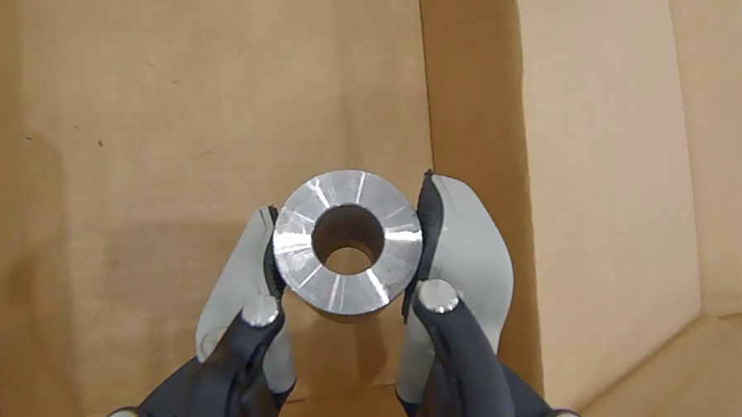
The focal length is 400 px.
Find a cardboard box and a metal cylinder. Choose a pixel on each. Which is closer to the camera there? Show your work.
Cardboard box: pixel (125, 14), depth ~ 17.3 cm
Metal cylinder: pixel (364, 205), depth ~ 10.8 cm
Compare the depths: 10.8 < 17.3
Closer: metal cylinder
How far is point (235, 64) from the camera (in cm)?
18.2
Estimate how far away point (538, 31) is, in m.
0.14
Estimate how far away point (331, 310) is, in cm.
10.1
